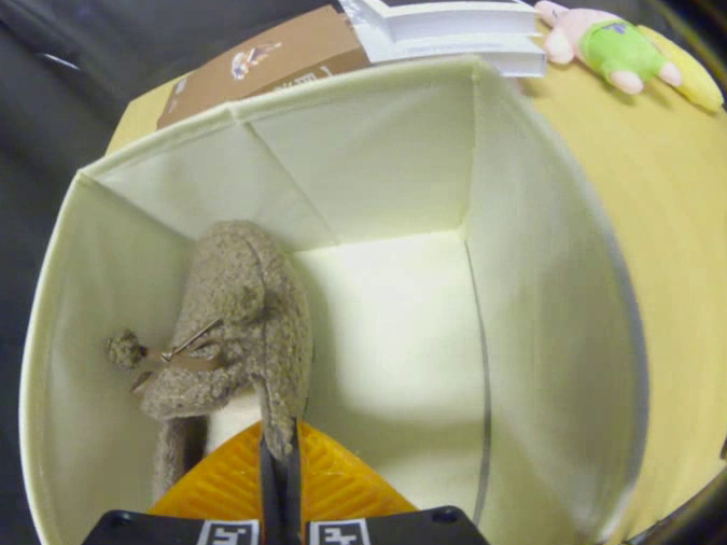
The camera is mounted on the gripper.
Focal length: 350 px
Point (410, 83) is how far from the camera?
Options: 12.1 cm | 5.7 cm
12.1 cm
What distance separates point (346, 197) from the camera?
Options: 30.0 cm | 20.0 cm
20.0 cm
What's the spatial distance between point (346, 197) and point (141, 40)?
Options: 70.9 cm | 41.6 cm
70.9 cm
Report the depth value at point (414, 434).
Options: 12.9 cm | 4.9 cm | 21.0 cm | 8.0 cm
21.0 cm
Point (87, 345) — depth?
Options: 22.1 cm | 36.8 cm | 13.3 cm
13.3 cm
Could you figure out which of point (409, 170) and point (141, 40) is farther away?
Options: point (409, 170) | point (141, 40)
point (141, 40)
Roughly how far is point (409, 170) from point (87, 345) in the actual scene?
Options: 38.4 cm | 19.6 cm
19.6 cm
